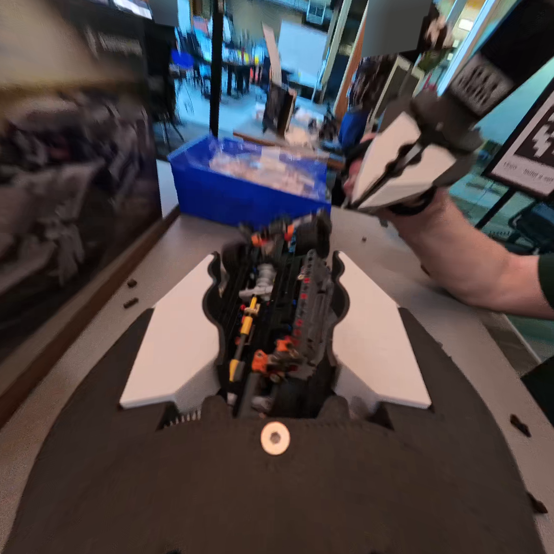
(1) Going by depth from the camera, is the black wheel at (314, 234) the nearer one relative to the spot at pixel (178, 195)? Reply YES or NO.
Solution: YES.
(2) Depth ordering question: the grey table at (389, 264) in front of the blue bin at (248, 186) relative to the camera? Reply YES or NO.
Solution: NO.
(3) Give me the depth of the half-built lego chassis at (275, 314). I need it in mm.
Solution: 180 millimeters.
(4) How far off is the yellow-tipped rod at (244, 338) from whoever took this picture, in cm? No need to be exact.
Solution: 18 centimeters.
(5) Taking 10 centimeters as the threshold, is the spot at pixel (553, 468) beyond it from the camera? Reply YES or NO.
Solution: YES.
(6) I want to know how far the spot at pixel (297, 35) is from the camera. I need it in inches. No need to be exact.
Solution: 165 inches.
